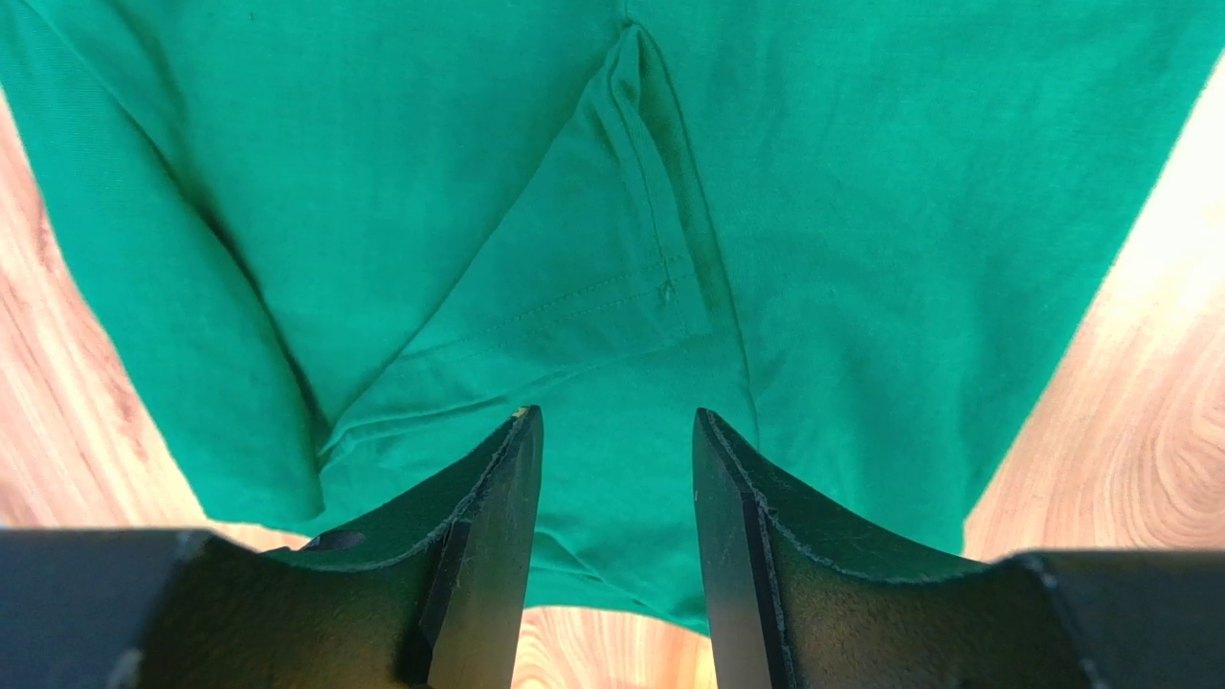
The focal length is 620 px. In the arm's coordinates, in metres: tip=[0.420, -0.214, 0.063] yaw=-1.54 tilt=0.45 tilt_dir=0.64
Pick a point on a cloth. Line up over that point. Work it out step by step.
Cloth: pixel (623, 213)
Spot straight below the gripper: (656, 348)
Offset right in the picture ≈ -0.011 m
Offset up in the picture ≈ 0.040 m
Picture right, in the arm's axes = (cos(yaw), sin(yaw)) = (cos(-1.54), sin(-1.54)) = (0.031, -1.000)
Picture up, in the arm's axes = (-sin(yaw), cos(yaw)) = (1.000, 0.031)
Move = offset right × picture right + offset up × picture up = -0.011 × (0.031, -1.000) + 0.040 × (1.000, 0.031) = (0.040, 0.012) m
Target = tip + move = (0.420, -0.214) + (0.040, 0.012) = (0.460, -0.202) m
Length of the move = √(0.040² + 0.012²) = 0.042 m
Already lined up (within 0.02 m)? 0.042 ≥ 0.02, so no
